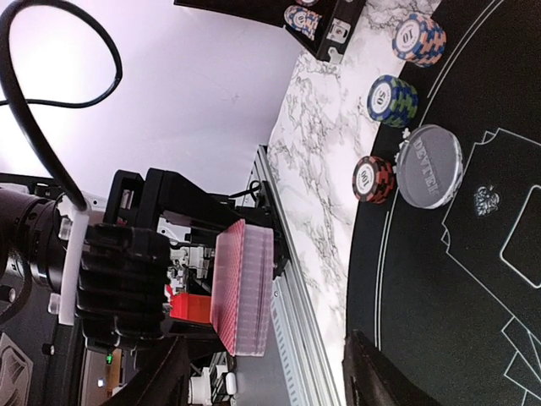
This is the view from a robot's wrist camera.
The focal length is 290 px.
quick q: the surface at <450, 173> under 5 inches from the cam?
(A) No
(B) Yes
(A)
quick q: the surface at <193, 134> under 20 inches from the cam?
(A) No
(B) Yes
(A)
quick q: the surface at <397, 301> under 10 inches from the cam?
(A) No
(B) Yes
(B)
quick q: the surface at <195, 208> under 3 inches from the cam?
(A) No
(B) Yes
(A)
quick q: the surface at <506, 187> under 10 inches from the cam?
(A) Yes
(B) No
(A)
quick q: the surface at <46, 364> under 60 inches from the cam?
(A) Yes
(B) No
(B)
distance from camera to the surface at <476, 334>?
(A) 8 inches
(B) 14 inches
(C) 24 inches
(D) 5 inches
(D)
